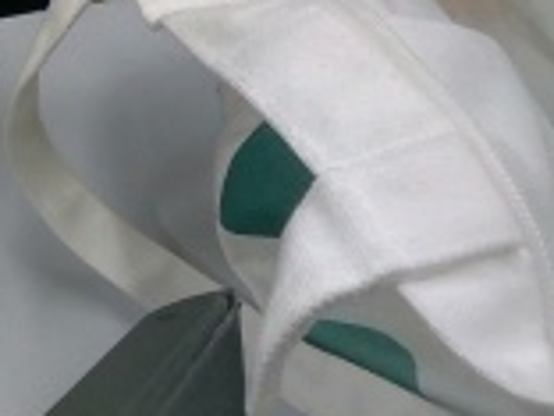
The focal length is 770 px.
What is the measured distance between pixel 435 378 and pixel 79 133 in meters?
0.243

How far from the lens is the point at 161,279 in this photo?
1.013 ft

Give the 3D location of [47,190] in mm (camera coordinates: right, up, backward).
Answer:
(-84, 6, -321)

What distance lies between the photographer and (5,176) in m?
0.400

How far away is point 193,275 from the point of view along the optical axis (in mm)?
306

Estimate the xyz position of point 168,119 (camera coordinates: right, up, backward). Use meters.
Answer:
(-0.052, 0.044, -0.423)

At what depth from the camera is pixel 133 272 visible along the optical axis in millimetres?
314

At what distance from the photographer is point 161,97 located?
0.439m

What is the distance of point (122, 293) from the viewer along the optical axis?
1.086 feet

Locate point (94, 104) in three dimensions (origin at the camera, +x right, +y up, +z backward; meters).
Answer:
(-0.092, 0.052, -0.439)

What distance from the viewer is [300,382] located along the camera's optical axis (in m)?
0.276

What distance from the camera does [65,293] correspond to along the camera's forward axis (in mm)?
335

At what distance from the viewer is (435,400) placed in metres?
0.255
